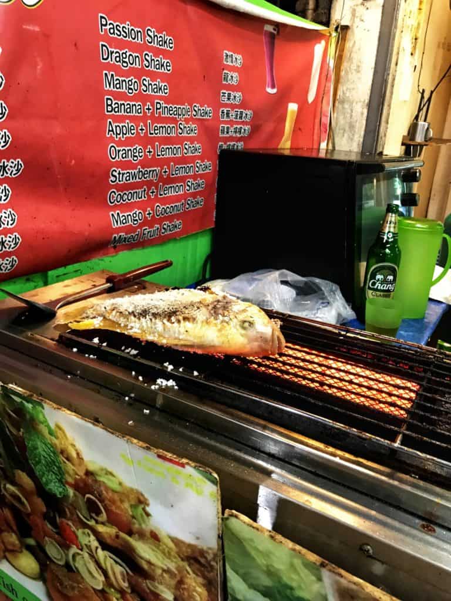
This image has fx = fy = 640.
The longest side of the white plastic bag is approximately 0.3 m.
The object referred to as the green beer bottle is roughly 0.3 m long.
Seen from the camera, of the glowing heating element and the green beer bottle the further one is the green beer bottle.
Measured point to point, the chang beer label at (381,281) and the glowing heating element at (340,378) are 0.5 m apart.
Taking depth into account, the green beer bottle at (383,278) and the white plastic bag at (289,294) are 0.2 m apart.
